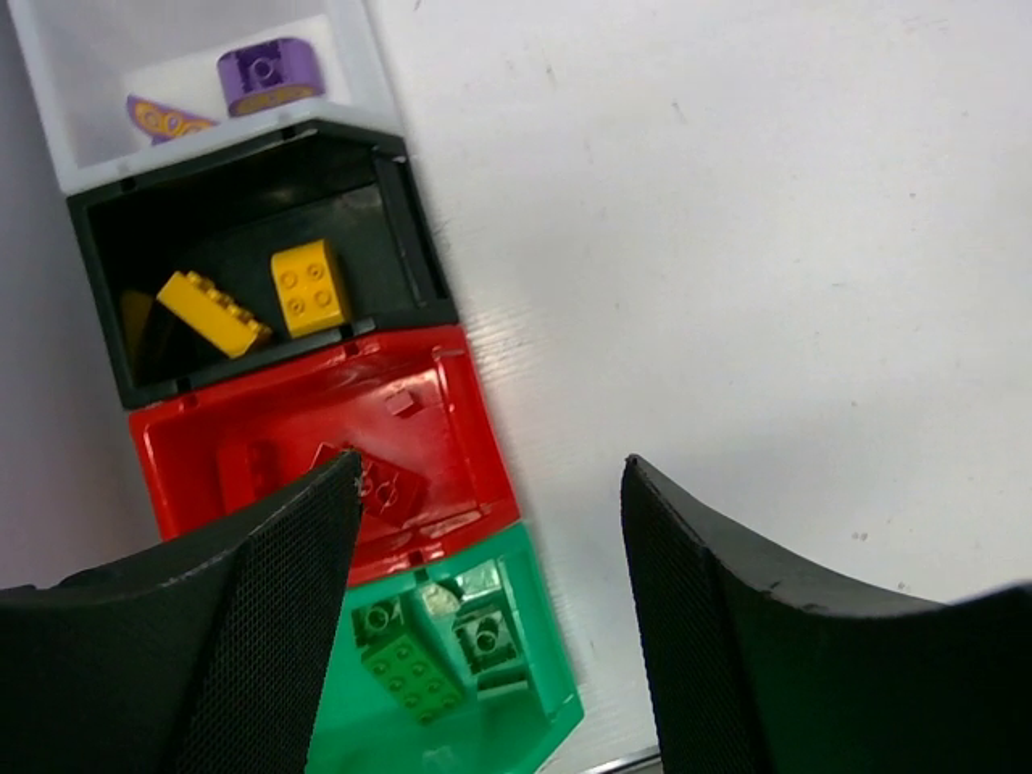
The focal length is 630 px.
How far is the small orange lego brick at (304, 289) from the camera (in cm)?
36.1
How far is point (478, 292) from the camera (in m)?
0.407
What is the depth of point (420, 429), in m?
0.396
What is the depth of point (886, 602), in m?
0.070
